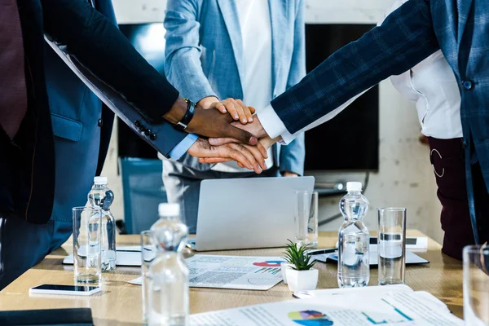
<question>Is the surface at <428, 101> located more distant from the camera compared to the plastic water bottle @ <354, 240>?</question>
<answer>Yes</answer>
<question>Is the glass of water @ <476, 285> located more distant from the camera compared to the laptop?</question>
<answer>No</answer>
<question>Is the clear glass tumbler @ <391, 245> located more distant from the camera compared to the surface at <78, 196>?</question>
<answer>No</answer>
